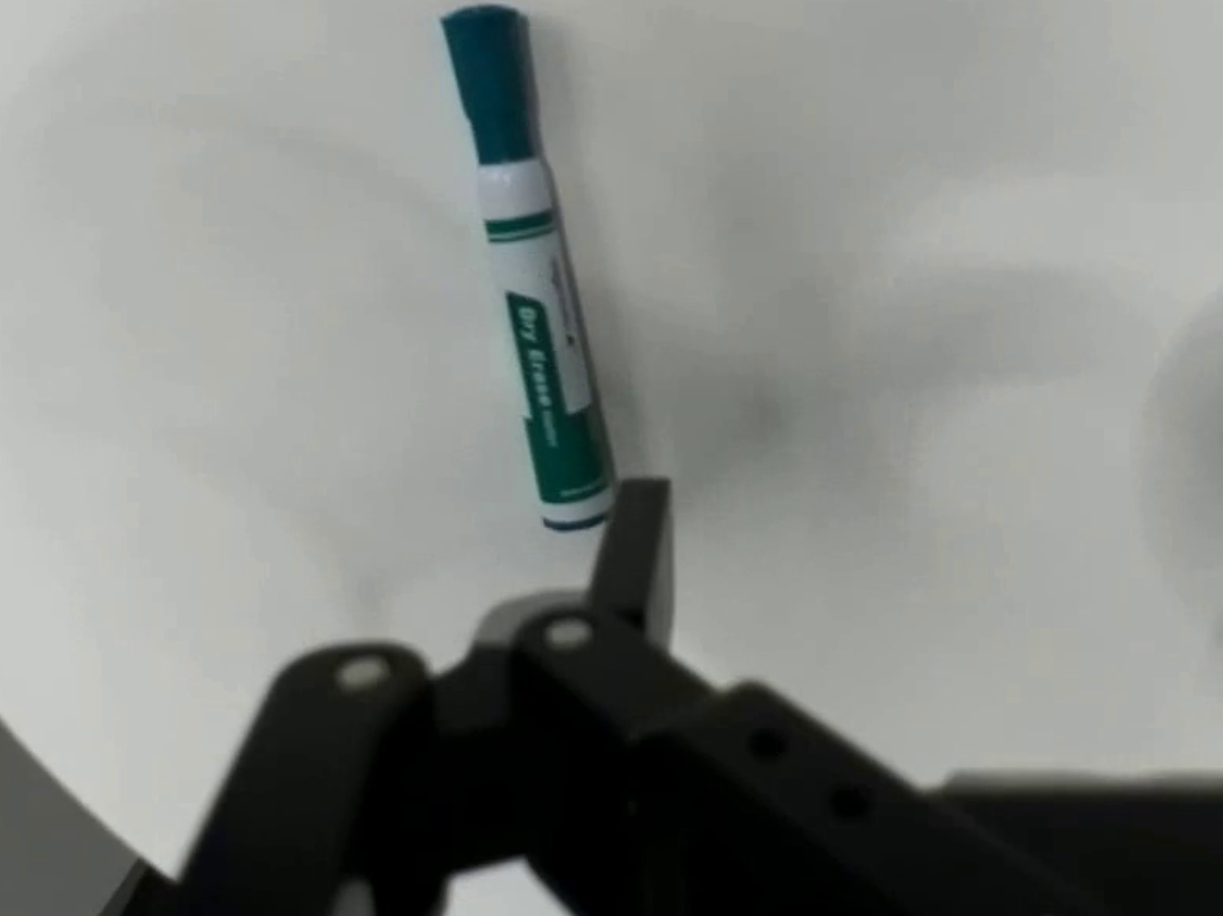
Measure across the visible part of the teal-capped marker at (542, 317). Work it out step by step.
Physical span ≈ 13.5 cm
Edge pixels: (480, 4), (584, 526)
Span in pixels = √((584 − 480)² + (526 − 4)²) = 532 px
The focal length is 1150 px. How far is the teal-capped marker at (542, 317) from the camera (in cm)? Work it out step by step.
Distance = focal length × physical span ÷ span in pixels = 1150 × 13.5 ÷ 532 = 29.2 cm
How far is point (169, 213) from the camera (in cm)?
29.3
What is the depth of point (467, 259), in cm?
29.6
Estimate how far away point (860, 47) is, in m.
0.277
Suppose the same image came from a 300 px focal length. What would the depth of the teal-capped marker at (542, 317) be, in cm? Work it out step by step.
Distance = focal length × physical span ÷ span in pixels = 300 × 13.5 ÷ 532 = 7.6 cm
